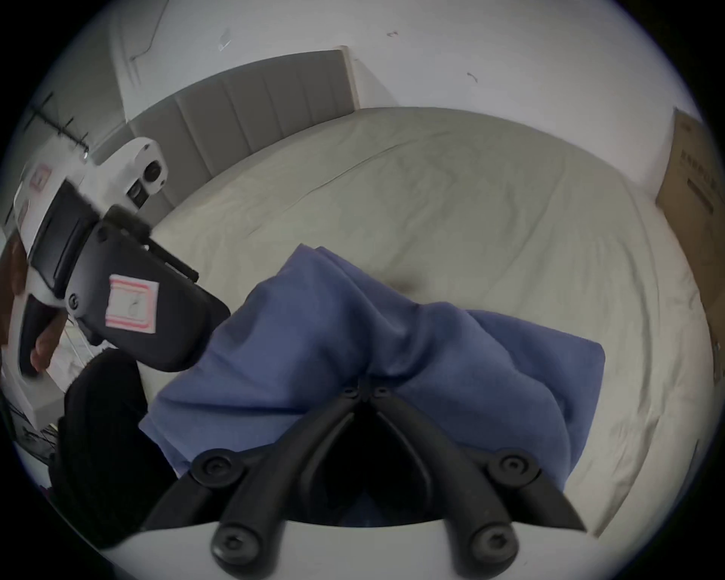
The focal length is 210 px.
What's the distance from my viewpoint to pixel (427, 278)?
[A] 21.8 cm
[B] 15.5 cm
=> [B]
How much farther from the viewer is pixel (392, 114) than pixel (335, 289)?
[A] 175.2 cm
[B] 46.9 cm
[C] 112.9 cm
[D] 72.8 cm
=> [B]
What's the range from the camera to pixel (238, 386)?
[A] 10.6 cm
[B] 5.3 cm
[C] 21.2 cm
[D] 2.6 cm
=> [A]
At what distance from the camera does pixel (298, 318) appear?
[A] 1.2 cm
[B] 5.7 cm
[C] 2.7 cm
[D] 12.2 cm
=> [D]
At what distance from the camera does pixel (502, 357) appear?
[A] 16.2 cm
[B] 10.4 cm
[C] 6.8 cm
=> [B]
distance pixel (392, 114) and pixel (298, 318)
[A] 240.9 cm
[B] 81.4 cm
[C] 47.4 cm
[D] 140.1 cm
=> [B]
